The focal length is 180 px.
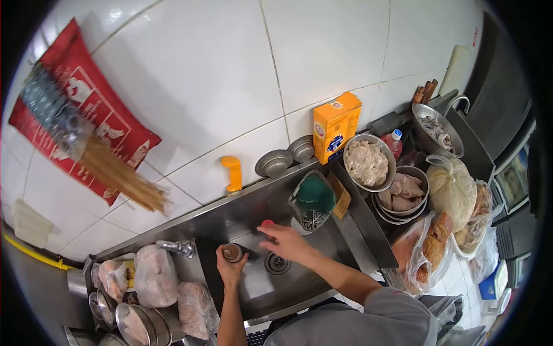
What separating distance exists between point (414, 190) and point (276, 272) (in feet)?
2.013

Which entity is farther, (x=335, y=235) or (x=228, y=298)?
(x=335, y=235)

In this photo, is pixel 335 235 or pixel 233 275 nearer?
pixel 233 275

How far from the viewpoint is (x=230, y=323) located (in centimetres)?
34.3

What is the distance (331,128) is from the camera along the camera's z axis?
373 mm

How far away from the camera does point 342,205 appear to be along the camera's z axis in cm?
53.6

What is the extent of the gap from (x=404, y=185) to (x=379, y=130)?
7.62 inches

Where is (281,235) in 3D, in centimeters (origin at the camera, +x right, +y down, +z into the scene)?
(2.6, 14.0, 39.6)

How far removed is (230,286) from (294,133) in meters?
0.461

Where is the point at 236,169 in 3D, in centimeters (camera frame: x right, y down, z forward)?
(-7.5, -1.2, 40.4)

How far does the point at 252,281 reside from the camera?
0.674 m

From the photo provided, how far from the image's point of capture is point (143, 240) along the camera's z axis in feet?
1.686

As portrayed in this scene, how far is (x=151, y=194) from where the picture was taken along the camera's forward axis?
206 mm

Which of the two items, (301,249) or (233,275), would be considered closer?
(301,249)

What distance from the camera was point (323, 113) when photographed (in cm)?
36.0

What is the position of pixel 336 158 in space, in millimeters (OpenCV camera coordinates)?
(196, -48, 497)

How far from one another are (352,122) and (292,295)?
2.237 feet

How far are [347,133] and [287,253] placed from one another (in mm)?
334

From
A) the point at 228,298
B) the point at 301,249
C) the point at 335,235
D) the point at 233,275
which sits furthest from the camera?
the point at 335,235

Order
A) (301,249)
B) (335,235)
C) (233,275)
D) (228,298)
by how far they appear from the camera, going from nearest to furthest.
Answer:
(301,249) < (228,298) < (233,275) < (335,235)

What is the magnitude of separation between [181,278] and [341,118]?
0.730m

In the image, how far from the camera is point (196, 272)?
0.534m

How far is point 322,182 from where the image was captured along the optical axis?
0.504 meters
